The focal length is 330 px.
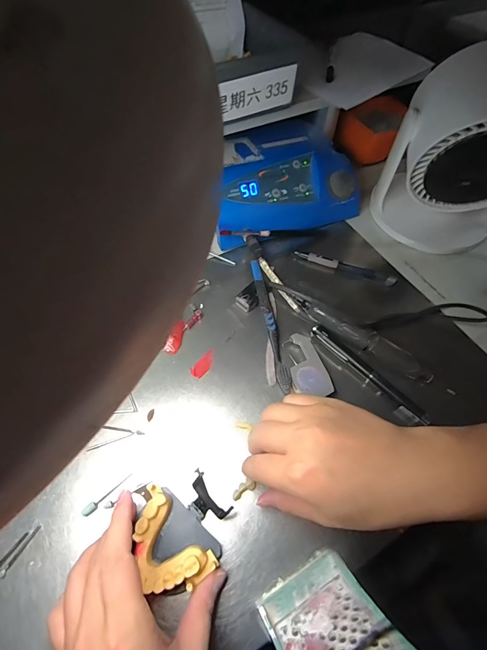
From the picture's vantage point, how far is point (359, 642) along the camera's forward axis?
0.217m

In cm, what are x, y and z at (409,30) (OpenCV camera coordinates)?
(29.3, -51.9, 58.9)

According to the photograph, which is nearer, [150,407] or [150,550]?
[150,550]

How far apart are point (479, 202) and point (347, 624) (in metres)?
0.497

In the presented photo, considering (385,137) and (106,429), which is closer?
(106,429)

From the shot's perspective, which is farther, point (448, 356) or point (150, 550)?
point (448, 356)

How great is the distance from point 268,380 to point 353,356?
0.096 metres

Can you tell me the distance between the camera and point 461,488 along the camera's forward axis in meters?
0.212

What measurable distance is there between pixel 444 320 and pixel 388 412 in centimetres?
14.9

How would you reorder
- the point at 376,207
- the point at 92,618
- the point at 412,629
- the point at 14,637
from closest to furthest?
the point at 92,618
the point at 14,637
the point at 412,629
the point at 376,207

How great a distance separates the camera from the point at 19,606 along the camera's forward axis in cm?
25.1

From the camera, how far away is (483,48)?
0.363 m

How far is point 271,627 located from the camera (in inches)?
9.53

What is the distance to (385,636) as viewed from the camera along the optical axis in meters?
0.214

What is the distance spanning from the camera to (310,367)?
1.153ft

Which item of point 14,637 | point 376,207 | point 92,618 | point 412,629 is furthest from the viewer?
point 376,207

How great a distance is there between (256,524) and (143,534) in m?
0.094

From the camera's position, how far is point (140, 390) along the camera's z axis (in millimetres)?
349

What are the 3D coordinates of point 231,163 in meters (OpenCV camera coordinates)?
(-0.016, -0.212, 0.439)

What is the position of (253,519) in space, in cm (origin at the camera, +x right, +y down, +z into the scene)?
(0.8, 16.8, 28.9)

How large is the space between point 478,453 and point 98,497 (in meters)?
0.302

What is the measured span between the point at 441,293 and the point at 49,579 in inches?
19.94

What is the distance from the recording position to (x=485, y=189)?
16.57 inches
